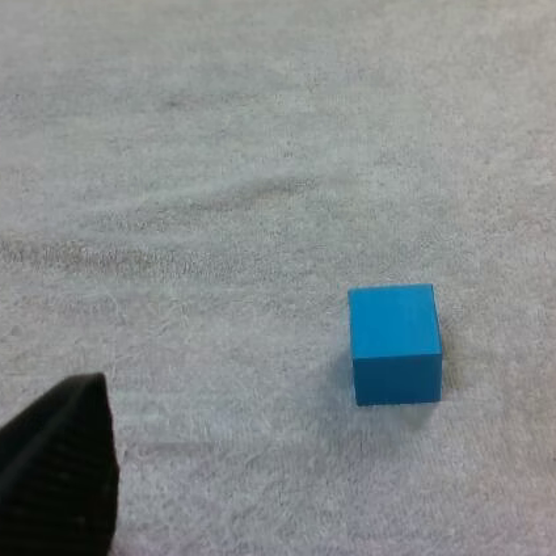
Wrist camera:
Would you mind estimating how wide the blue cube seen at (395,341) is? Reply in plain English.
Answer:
A grasp on the blue cube seen at (395,341) requires a jaw opening of about 3.8cm.
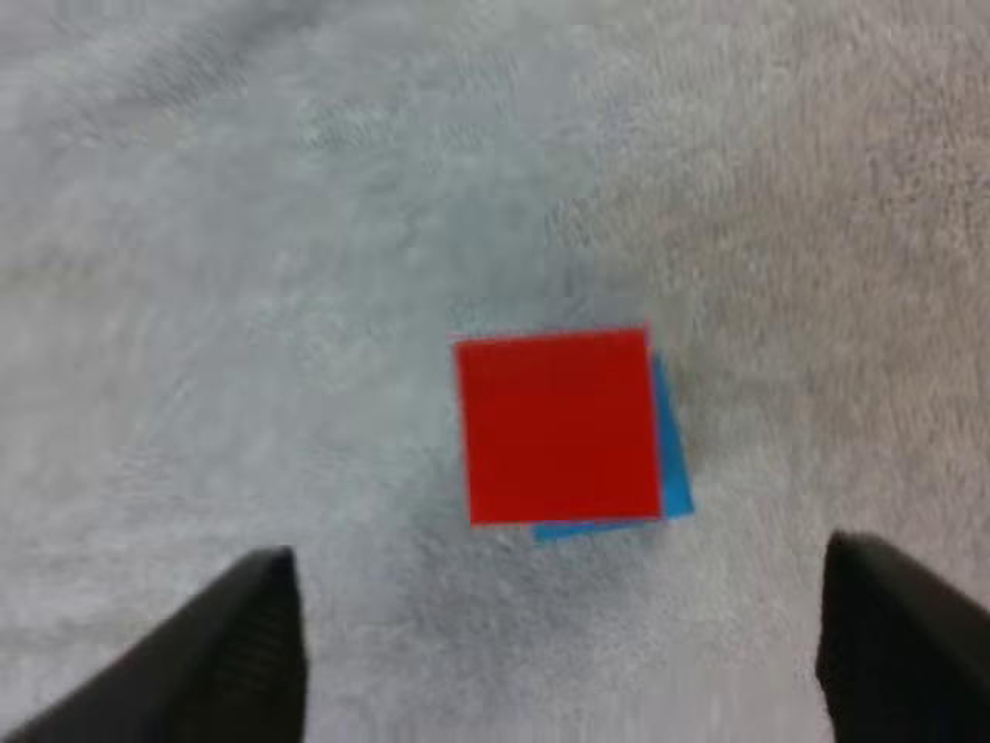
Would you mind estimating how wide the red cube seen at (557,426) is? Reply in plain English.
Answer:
A grasp on the red cube seen at (557,426) requires a jaw opening of about 3.7cm.
